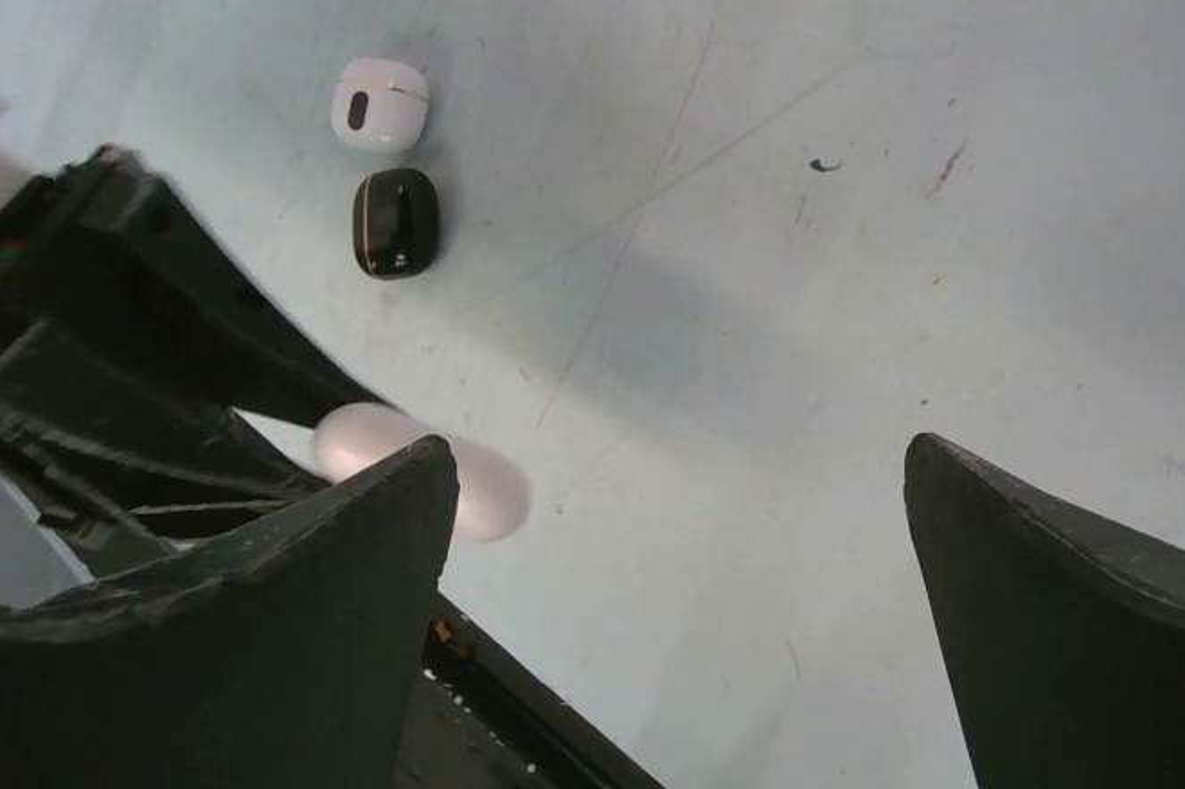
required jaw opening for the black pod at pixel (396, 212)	4.1 centimetres.
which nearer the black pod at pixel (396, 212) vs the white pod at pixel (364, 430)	The white pod.
